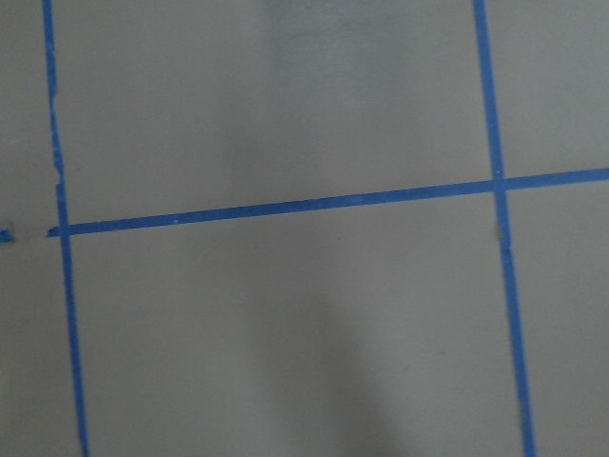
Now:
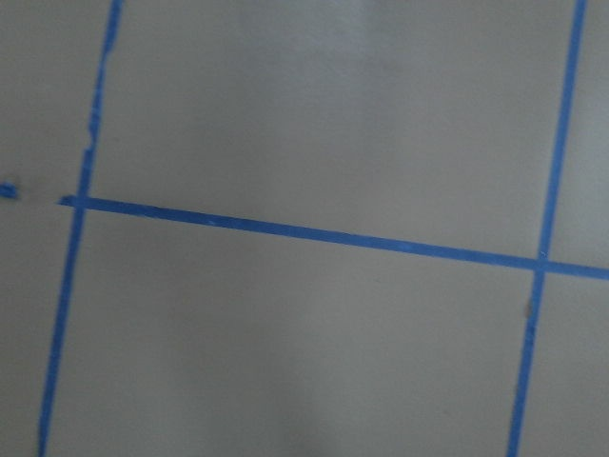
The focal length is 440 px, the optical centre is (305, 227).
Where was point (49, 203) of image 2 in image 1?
[39, 237]
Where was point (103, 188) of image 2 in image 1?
[78, 214]
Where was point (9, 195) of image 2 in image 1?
[6, 239]
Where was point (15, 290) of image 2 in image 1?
[31, 319]
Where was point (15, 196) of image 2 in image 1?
[11, 239]
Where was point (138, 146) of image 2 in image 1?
[98, 170]
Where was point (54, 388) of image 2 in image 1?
[81, 396]
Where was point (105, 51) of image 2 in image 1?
[52, 96]
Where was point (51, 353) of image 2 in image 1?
[71, 366]
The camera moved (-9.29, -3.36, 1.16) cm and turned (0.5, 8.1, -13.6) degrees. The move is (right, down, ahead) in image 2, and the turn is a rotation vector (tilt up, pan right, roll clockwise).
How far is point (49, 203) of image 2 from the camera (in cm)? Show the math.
In image 1: (39, 237)
Lens distortion: small
Corrected for the turn = (39, 237) rotated by (-0.5, -8.1, 13.6) degrees = (-48, 165)
Parallax in x = -48 − 49 = -97 px
Pixels from centre = -48 − 305 = -353 px
Depth = (focal length × move right − pixels from centre × move ahead) ÷ parallax = (440 × (-9.29) − (-353) × 1.16) ÷ (-97) = (-4087.6 − (-409.48)) ÷ (-97) = -3678.12 ÷ (-97) = 37.9 cm
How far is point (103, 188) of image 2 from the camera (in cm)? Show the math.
In image 1: (78, 214)
Lens distortion: small
Corrected for the turn = (78, 214) rotated by (-0.5, -8.1, 13.6) degrees = (3, 151)
Parallax in x = 3 − 103 = -100 px
Pixels from centre = 3 − 305 = -302 px
Depth = (focal length × move right − pixels from centre × move ahead) ÷ parallax = (440 × (-9.29) − (-302) × 1.16) ÷ (-100) = (-4087.6 − (-350.32)) ÷ (-100) = -3737.28 ÷ (-100) = 37.4 cm
